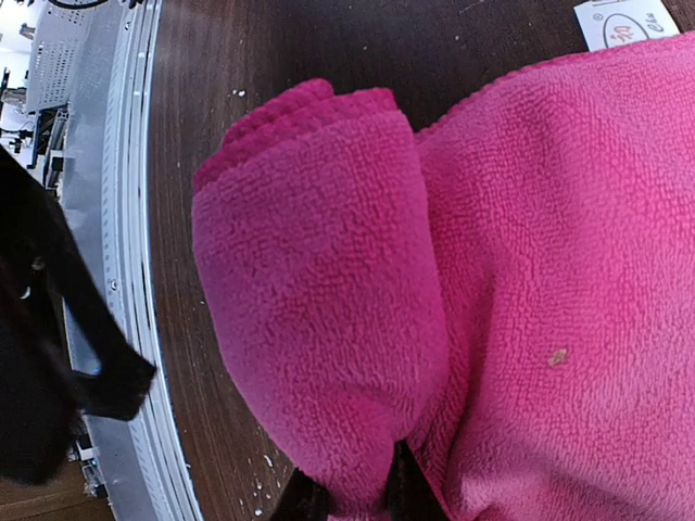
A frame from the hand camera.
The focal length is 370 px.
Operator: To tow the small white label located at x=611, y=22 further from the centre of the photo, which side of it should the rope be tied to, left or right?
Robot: right
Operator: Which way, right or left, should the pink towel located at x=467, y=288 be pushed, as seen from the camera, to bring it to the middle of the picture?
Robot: left
